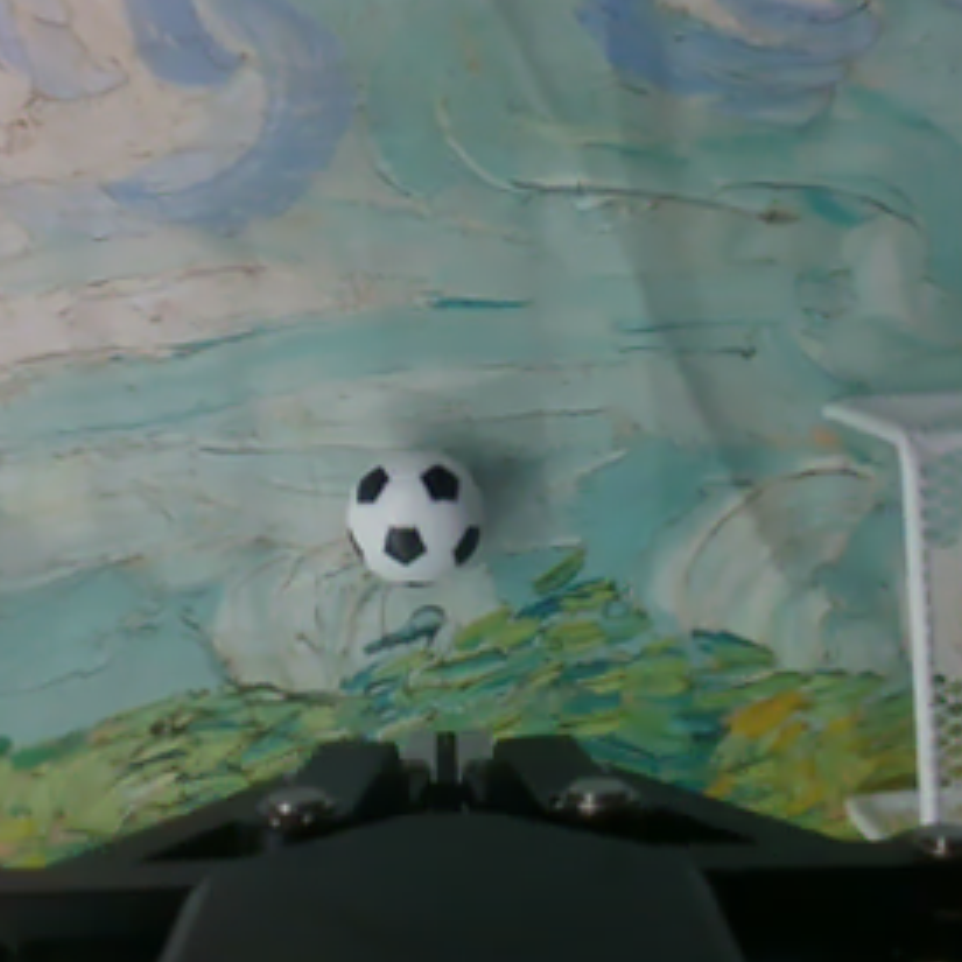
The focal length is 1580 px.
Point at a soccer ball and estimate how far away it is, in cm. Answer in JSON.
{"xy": [414, 508], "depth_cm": 38.3}
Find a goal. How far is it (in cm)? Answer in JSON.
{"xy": [960, 432], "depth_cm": 36.7}
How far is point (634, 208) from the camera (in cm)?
41.5
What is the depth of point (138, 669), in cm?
41.1
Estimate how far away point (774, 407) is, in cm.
42.2
